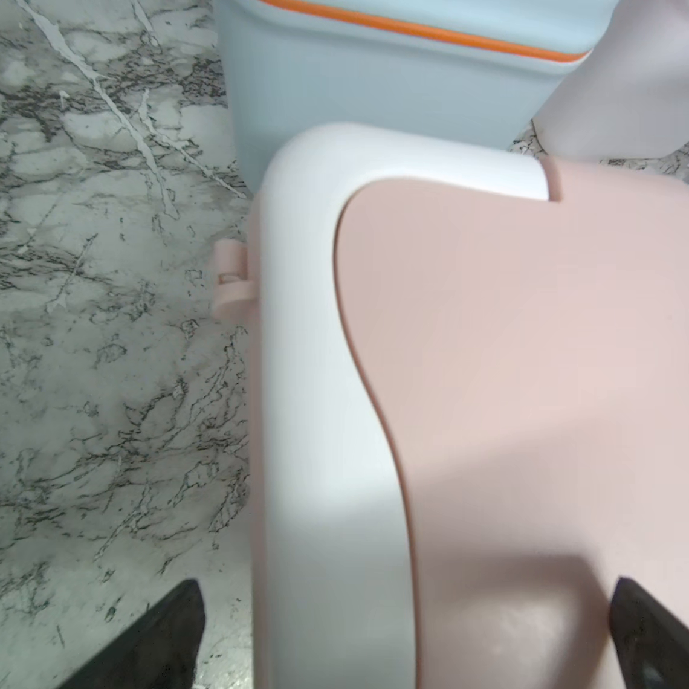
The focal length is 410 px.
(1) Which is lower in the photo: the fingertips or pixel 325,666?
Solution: Pixel 325,666
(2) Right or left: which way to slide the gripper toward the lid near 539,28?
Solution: Right
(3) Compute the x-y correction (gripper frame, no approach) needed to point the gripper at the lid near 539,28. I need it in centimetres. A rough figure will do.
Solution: Right by 5 centimetres and up by 12 centimetres
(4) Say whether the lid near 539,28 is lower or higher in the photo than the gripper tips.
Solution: Higher
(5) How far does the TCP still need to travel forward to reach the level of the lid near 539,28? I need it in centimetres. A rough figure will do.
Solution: 12 centimetres
